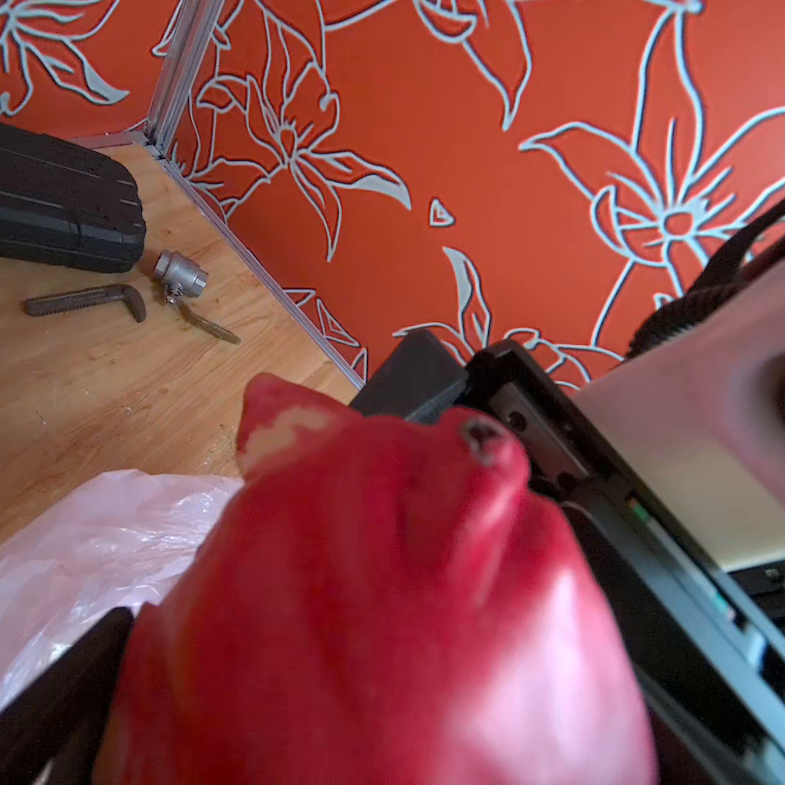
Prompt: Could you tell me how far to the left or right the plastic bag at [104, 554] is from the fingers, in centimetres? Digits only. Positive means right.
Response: -12.4

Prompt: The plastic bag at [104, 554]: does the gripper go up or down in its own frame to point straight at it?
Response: down

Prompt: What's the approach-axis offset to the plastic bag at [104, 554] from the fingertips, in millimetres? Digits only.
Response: 111

